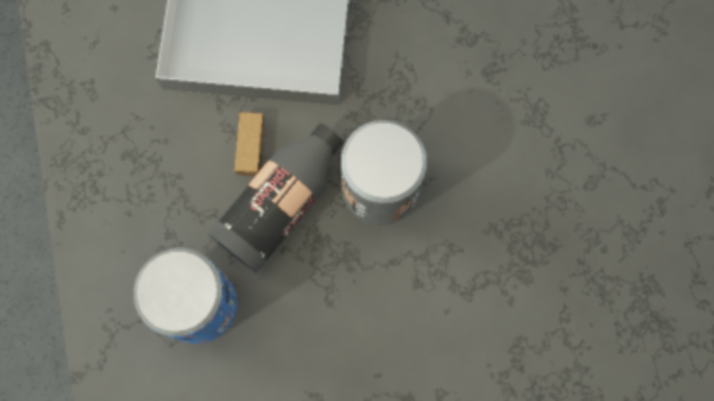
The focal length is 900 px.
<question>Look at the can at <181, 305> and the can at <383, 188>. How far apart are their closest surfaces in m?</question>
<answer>0.133</answer>
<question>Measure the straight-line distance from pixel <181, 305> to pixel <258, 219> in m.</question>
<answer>0.113</answer>
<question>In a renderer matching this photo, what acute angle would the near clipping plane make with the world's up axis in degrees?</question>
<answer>77</answer>
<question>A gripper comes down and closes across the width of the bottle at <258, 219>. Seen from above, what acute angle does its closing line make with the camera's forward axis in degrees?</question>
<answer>52</answer>
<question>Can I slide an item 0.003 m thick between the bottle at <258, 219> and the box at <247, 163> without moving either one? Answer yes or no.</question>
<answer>yes</answer>
